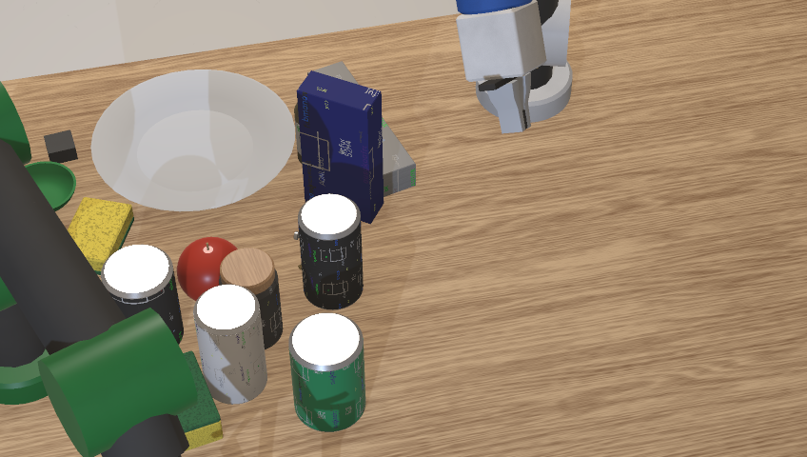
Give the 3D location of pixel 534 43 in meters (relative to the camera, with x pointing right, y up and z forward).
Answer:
(0.118, 0.168, 1.445)

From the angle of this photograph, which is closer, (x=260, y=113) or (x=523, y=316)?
(x=523, y=316)

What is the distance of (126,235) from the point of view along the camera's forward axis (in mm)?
1813

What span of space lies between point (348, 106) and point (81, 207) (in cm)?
34.4

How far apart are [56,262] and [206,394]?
337 mm

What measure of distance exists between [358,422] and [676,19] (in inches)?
29.58

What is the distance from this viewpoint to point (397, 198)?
1855mm

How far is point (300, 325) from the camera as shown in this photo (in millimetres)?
1586

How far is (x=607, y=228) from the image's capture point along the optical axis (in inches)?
71.68

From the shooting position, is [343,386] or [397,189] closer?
[343,386]

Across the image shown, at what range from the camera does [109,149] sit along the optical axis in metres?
1.89

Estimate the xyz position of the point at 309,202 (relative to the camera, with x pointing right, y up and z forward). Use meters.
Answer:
(-0.099, 0.028, 1.684)

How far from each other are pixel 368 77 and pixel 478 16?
587 millimetres

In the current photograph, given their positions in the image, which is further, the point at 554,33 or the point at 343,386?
the point at 554,33

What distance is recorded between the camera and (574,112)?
1.95 m

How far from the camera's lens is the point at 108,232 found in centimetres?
178.6

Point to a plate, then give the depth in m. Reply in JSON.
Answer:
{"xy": [192, 140], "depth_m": 1.917}

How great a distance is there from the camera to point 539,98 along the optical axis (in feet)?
6.29
